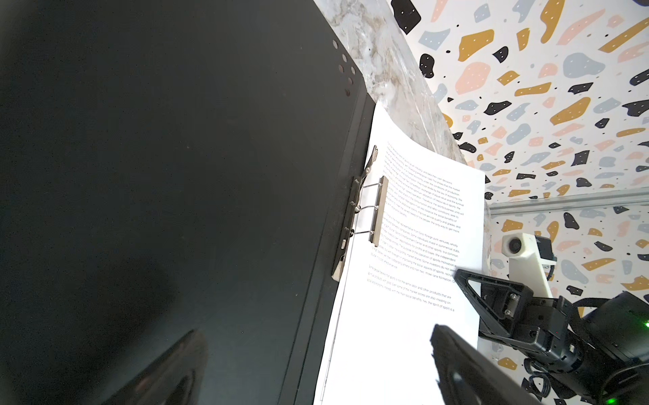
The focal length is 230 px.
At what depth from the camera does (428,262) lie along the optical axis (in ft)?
0.966

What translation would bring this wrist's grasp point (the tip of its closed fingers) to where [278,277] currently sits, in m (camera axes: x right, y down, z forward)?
(-0.027, -0.010, 0.061)

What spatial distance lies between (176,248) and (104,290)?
0.098 feet

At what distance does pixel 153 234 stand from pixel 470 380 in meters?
0.138

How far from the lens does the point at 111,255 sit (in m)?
0.097

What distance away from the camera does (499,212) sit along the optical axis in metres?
0.751

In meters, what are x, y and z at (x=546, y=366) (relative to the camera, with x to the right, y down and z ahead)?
(0.276, 0.174, 0.274)

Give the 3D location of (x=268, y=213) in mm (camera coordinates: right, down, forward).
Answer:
(-34, 0, 153)

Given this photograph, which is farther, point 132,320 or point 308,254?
point 308,254

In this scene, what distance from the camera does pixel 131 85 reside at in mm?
109

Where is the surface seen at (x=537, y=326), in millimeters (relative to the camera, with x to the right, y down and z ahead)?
(243, 117, 251)

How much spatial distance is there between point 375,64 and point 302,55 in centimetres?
14.2

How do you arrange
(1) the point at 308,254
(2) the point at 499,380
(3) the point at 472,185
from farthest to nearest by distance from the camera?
1. (3) the point at 472,185
2. (1) the point at 308,254
3. (2) the point at 499,380

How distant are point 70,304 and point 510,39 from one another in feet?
1.873

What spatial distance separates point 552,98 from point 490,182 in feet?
0.915

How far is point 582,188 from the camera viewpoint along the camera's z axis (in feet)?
1.986

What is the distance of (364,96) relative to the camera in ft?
0.834

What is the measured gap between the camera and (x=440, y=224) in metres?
0.316

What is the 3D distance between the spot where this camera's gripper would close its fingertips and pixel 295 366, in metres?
0.086

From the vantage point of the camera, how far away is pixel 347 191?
0.714 feet

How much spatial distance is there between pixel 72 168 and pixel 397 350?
30.4 centimetres

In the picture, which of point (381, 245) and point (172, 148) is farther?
point (381, 245)

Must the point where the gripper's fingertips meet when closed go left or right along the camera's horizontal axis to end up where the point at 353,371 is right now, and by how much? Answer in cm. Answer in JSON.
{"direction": "right", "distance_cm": 3.1}

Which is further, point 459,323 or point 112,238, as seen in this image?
point 459,323

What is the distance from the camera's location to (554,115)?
0.454 metres

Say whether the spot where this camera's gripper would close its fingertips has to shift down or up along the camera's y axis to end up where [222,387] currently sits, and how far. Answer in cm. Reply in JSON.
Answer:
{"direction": "down", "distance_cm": 3.9}

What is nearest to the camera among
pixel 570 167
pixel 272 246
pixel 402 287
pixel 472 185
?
pixel 272 246
